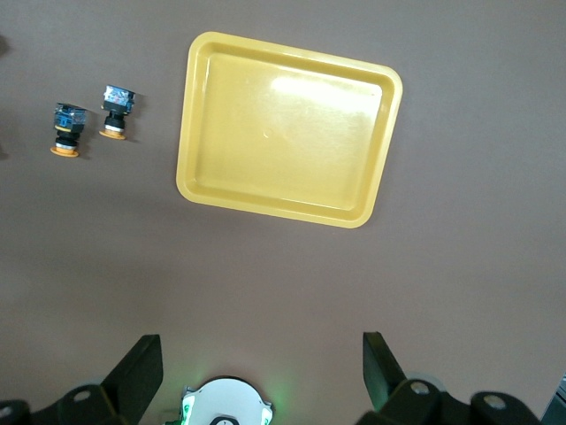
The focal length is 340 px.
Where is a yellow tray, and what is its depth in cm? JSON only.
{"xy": [287, 126], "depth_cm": 56.4}
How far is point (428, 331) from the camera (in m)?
0.669
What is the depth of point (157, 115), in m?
0.560
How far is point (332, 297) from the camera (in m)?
0.647
